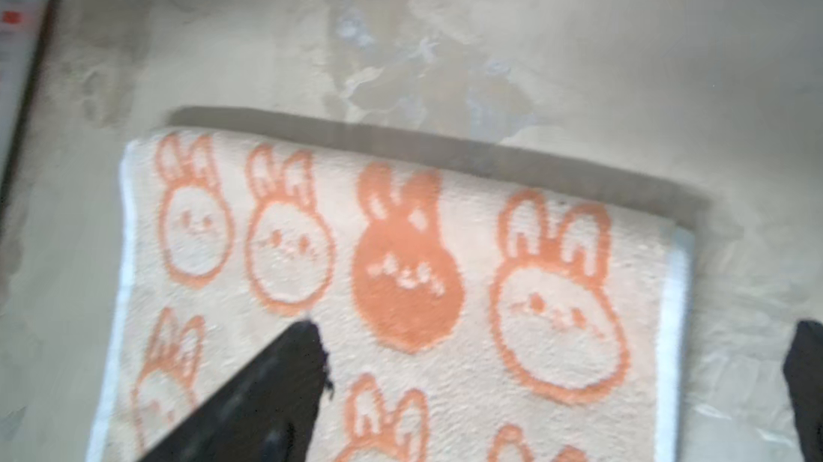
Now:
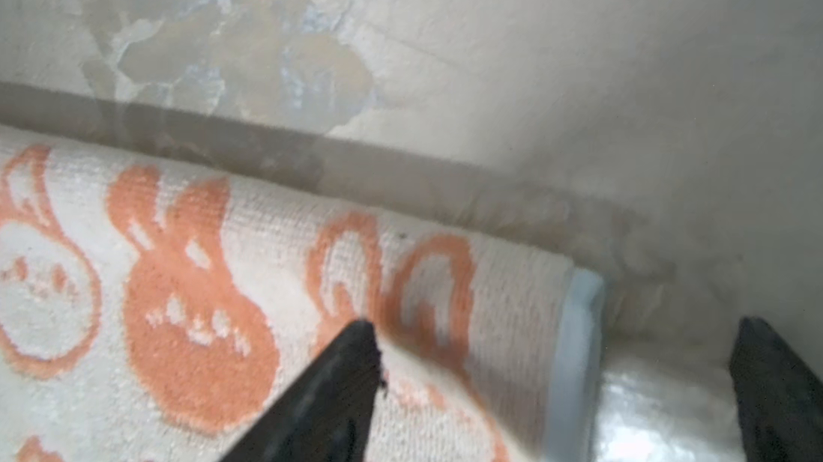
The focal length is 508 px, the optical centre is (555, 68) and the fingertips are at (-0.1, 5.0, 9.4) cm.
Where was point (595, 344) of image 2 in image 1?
[690, 281]
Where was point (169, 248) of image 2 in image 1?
[397, 216]
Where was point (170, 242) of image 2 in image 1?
[399, 212]
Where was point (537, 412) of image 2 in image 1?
[652, 329]
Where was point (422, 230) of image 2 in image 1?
[574, 200]
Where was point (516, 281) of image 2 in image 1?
[639, 229]
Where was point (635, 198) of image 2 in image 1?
[715, 183]
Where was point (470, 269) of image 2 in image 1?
[608, 222]
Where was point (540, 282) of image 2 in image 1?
[655, 231]
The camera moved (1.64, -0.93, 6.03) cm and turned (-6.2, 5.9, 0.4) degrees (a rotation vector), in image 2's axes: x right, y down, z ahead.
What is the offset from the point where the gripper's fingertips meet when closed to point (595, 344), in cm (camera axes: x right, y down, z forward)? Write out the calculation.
In image 1: (690, 281)
Lens distortion: small
With the camera's turn undone = (690, 281) rotated by (6.2, -5.9, -0.4) degrees = (633, 214)
Disparity in y = 214 - 344 = -130 px
Pixels from centre = 214 - 68 = 146 px
Depth = (focal length * move down - pixels from centre * move ahead) / disparity = (508 * (-0.93) - 146 * 6.03) / (-130) = (-472.44 - 880.38) / (-130) = -1352.82 / (-130) = 10.4 cm
Right of the camera ≈ 0.8 cm
Down from the camera ≈ 5.3 cm
Offset = (right, down, depth) - fingertips = (0.8, 5.3, 10.4) - (-0.1, 5.0, 9.4) = (0.9, 0.3, 1.0) cm
Is that point where the fingertips would close? maybe
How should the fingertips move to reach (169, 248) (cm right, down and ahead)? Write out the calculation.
In image 1: (397, 216)
Lens distortion: small
With the camera's turn undone = (397, 216) rotated by (6.2, -5.9, -0.4) degrees = (343, 164)
Disparity in x = 343 - 169 = 174 px
Pixels from centre = 343 - 555 = -212 px
Depth = (focal length * move right - pixels from centre * move ahead) / disparity = (508 * 1.64 - (-212) * 6.03) / 174 = (833.12 - (-1278.36)) / 174 = 2111.48 / 174 = 12.1 cm
Right of the camera ≈ -9.2 cm
Down from the camera ≈ 4.0 cm
Offset = (right, down, depth) - fingertips = (-9.2, 4.0, 12.1) - (-0.1, 5.0, 9.4) = (-9.1, -1.0, 2.7) cm
Is that point where the fingertips would close? no
